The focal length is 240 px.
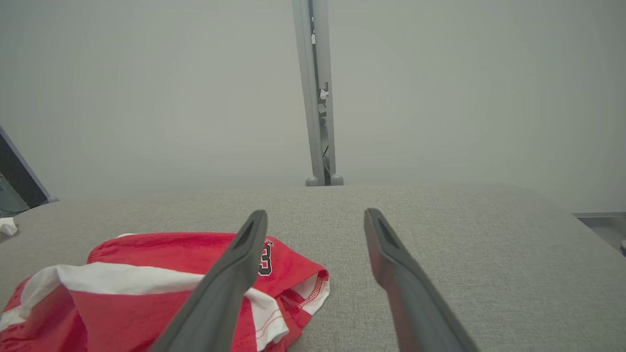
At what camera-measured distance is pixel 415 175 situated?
709 millimetres

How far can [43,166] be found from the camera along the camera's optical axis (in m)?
0.773

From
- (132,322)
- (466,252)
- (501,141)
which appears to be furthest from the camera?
(501,141)

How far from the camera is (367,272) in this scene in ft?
0.832

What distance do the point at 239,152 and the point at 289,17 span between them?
0.367 m

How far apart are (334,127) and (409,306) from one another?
2.094ft

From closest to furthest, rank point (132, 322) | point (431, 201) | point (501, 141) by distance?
point (132, 322)
point (431, 201)
point (501, 141)

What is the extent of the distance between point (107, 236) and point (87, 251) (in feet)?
0.107

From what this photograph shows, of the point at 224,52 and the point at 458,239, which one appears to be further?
the point at 224,52

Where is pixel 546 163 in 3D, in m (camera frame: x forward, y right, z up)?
(0.645, 0.647, 0.086)

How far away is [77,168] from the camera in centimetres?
77.2

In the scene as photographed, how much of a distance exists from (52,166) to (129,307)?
0.980 m

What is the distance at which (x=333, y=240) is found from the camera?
0.980 feet

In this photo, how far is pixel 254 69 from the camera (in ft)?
1.966

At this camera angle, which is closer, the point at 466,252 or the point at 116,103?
the point at 466,252

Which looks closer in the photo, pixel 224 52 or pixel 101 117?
pixel 224 52

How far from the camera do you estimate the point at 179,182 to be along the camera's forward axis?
2.556 ft

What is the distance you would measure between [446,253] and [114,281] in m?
0.305

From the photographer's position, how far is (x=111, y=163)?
75.7 centimetres

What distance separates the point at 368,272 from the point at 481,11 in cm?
61.4

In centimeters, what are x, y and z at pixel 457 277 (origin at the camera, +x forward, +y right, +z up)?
(23.8, 14.5, -8.4)

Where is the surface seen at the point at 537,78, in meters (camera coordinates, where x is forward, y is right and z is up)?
(0.547, 0.531, 0.274)

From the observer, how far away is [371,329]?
0.666 ft
